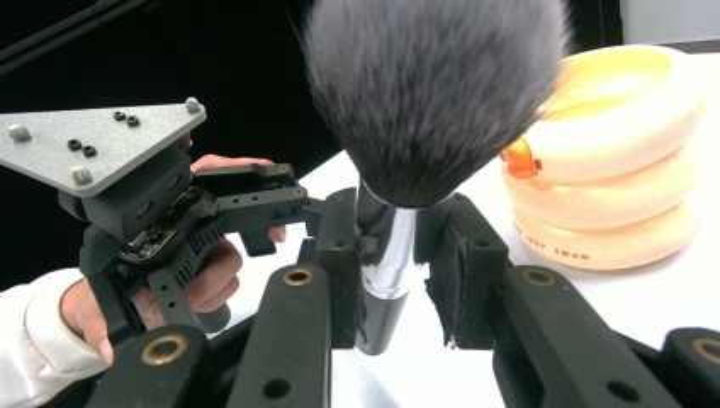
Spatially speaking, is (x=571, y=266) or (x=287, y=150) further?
(x=287, y=150)

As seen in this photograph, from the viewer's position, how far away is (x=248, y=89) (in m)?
1.077

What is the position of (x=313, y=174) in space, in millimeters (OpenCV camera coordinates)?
(-64, -41, 514)

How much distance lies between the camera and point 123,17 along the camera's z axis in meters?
0.880

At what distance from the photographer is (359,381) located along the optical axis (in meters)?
0.231

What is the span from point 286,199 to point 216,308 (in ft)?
0.349

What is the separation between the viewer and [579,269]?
221 mm

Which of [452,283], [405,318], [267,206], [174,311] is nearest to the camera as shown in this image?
[452,283]

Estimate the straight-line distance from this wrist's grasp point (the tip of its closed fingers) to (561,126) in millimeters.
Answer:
113

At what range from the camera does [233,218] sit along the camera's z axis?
7.88 inches

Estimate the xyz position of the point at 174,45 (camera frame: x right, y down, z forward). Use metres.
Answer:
(-0.481, -0.411, 0.952)

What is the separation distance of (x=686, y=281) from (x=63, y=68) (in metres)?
1.148

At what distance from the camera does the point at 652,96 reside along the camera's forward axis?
0.528 feet

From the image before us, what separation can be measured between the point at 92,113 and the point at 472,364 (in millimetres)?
232

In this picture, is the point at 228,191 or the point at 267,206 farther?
the point at 228,191

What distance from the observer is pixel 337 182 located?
464 millimetres

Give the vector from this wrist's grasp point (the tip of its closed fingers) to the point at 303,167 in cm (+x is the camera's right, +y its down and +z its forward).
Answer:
(-19.6, -12.7, 111.9)

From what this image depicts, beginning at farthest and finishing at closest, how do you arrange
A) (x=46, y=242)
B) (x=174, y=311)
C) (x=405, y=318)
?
(x=46, y=242) > (x=405, y=318) > (x=174, y=311)

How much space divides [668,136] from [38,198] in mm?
1184

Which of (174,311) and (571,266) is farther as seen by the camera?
(571,266)

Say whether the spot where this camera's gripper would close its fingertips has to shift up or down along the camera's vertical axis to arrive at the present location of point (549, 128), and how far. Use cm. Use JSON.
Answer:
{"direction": "up", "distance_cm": 4.3}

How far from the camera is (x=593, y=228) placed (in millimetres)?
192

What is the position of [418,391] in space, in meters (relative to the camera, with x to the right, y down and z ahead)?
(0.034, 0.107, 0.209)

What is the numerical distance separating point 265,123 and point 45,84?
525 millimetres

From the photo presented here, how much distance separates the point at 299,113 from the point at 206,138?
0.290 meters

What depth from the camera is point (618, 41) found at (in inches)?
55.09

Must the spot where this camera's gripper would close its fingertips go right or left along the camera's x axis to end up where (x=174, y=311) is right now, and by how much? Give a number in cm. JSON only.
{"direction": "left", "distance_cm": 8.7}
